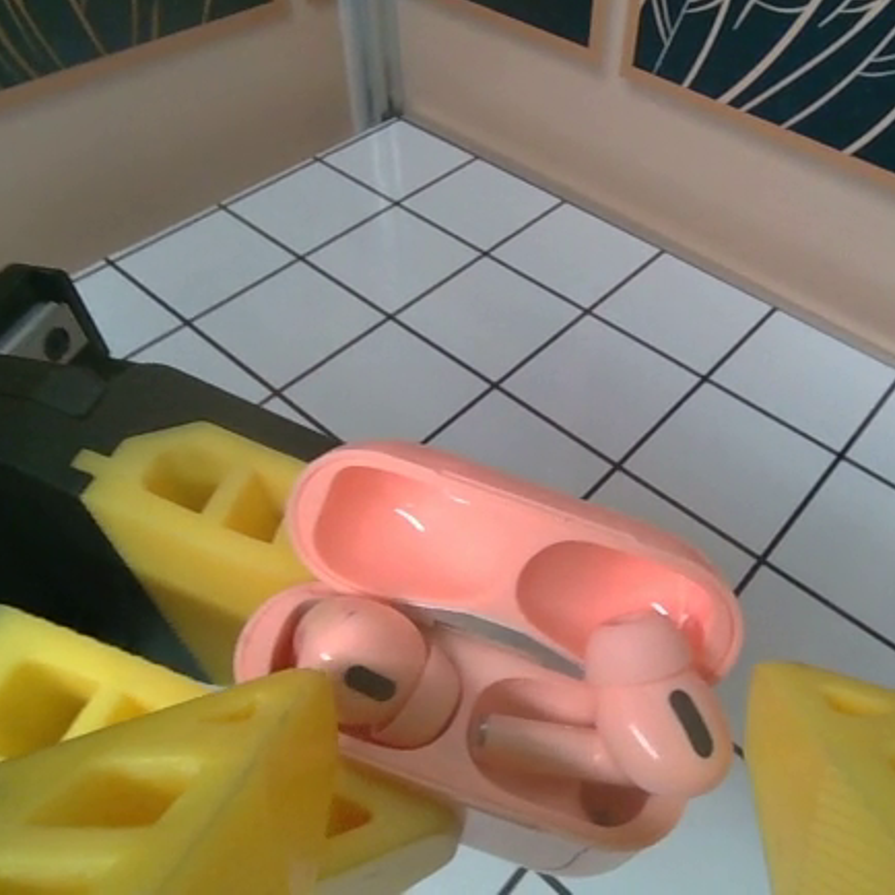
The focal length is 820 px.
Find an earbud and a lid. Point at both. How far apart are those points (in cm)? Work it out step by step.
Earbud: pixel (658, 735), depth ≈ 9.2 cm
Lid: pixel (415, 524), depth ≈ 10.2 cm
Gap across the image ≈ 3.7 cm
Depth gap = 10.2 − 9.2 = 1.0 cm
Distance = √(gap across the image² + depth gap²) = √(3.7² + 1.0²) = 3.8 cm
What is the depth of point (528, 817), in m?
0.099
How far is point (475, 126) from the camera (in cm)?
76.5
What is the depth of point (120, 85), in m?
0.622
